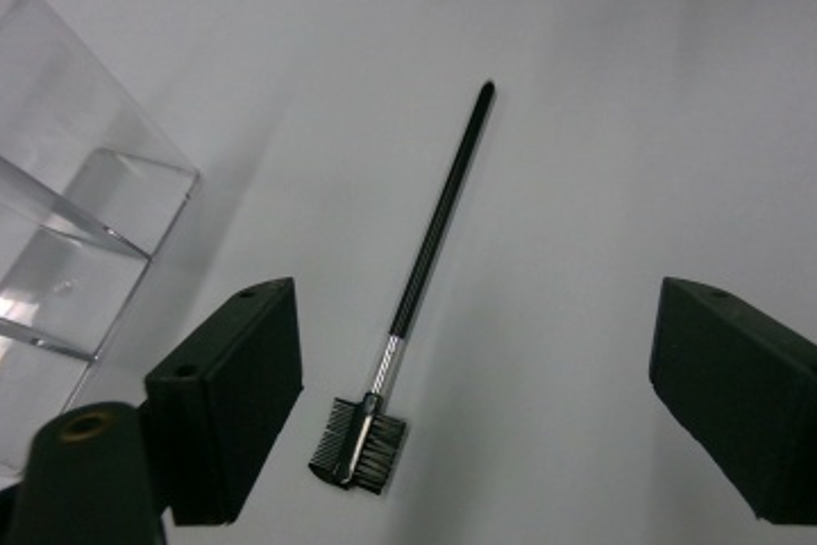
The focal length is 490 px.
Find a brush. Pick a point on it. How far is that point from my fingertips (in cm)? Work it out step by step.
Where the fingertips would meet: at (479, 305), depth: about 11.4 cm
Brush: at (352, 462), depth: about 15.2 cm
Forward = object depth - fingertip depth = 15.2 - 11.4 = 3.8 cm
Right of the fingertips: about -3.6 cm
Down from the fingertips: about 5.1 cm
Straight-line distance = sqrt(forward^2 + right^2 + down^2) = sqrt(3.8^2 + (-3.6)^2 + 5.1^2) = 7.3 cm
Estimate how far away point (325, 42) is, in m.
0.232
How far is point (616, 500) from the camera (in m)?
0.144
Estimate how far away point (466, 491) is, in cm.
14.9
